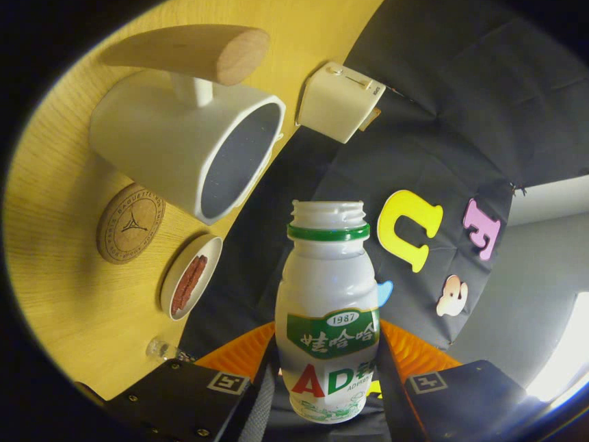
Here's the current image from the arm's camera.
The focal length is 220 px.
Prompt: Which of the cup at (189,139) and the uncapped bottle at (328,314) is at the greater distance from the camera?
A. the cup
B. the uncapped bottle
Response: B. the uncapped bottle

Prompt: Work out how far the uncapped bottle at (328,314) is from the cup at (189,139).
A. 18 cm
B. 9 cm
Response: B. 9 cm

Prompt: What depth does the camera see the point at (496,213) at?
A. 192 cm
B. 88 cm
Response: B. 88 cm

